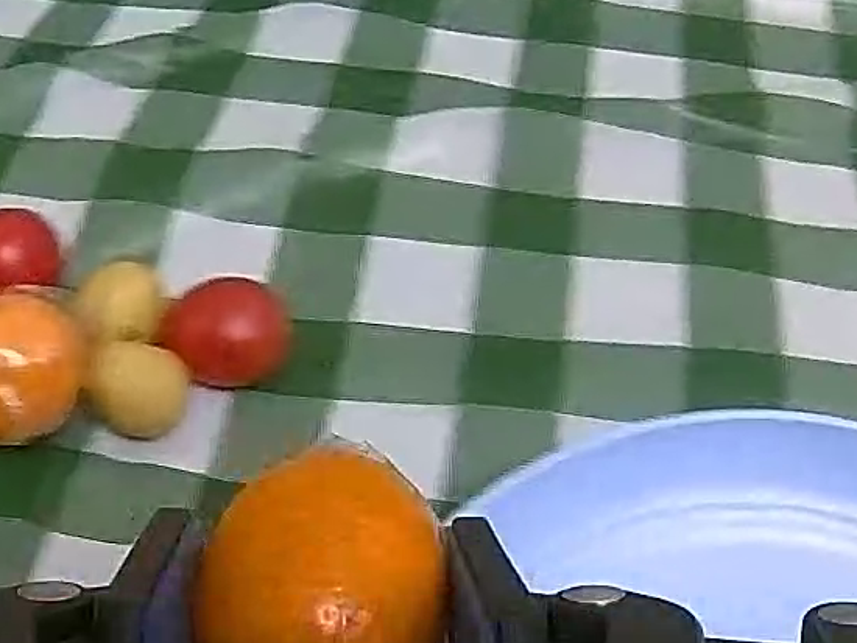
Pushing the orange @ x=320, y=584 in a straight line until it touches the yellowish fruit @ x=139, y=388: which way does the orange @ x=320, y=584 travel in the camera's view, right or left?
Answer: left
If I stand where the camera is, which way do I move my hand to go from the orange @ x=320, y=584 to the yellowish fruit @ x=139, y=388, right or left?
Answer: left
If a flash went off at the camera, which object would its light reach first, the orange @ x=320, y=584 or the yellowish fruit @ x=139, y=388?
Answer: the orange
